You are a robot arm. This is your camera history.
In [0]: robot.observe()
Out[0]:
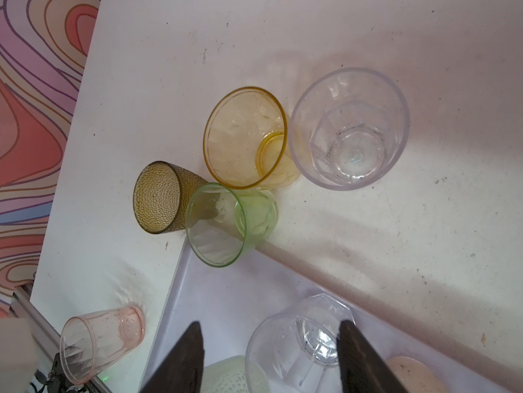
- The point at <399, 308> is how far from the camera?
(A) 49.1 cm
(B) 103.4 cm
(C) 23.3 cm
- C
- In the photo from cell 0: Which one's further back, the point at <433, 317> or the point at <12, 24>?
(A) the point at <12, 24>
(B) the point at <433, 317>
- A
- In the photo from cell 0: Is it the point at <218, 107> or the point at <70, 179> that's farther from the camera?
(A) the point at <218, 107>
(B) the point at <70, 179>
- B
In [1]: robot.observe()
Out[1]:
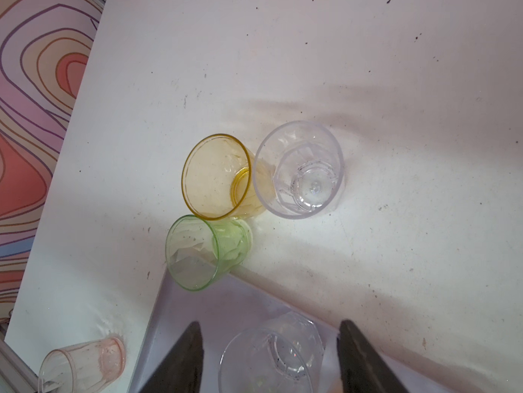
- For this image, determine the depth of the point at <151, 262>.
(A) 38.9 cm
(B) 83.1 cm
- A
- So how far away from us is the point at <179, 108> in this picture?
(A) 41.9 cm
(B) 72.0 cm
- A
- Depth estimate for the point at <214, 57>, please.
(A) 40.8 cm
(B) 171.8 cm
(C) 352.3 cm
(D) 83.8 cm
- A
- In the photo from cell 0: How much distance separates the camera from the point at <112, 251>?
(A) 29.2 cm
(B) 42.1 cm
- B
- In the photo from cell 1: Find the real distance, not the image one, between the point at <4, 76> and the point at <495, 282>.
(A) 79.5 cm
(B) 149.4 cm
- A
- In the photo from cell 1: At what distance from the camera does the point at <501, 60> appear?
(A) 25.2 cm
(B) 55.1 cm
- A
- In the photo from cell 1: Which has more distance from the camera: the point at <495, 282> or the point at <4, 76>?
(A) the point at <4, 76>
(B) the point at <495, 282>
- A
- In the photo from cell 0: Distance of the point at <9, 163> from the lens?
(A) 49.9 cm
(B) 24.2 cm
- A
